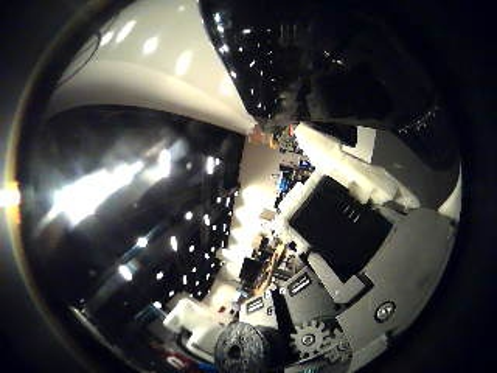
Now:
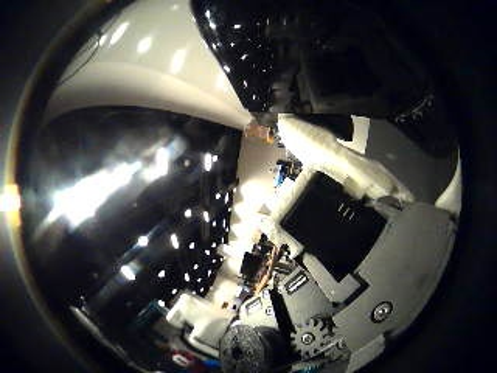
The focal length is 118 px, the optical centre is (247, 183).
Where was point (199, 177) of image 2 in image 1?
[201, 180]
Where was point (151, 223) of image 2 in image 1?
[151, 224]
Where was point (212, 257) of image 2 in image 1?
[210, 261]
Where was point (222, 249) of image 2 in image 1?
[222, 253]
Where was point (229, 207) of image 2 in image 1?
[229, 211]
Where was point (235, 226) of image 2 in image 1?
[235, 230]
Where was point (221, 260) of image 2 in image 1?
[220, 264]
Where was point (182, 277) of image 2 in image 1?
[180, 279]
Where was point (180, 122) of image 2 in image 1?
[182, 123]
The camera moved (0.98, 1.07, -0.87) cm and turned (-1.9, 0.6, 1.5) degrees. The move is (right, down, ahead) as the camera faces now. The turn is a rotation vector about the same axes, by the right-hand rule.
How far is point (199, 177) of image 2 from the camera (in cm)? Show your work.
In image 1: (201, 180)
Lens distortion: small
With the camera's turn undone = (201, 180) rotated by (1.9, -0.6, -1.5) degrees = (199, 177)
Parallax in x = 199 - 199 = 0 px, too small to triangulate
Depth ~ 410.5 cm
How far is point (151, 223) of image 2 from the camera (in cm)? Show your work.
In image 1: (151, 224)
Lens distortion: too large to triangulate
Depth ~ 268.5 cm
